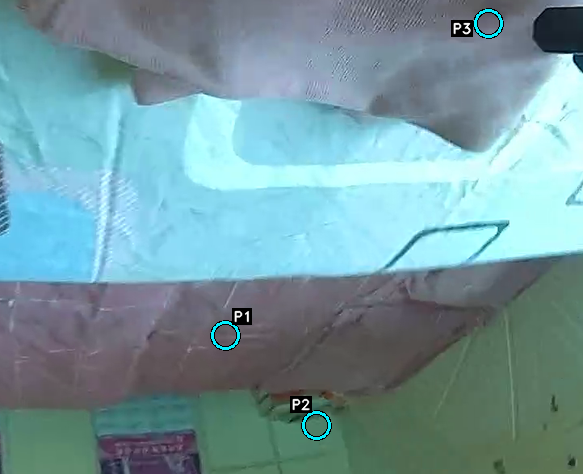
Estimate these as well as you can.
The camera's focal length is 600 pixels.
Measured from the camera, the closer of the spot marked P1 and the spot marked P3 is the spot marked P3.
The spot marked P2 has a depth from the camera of 2.525 m.
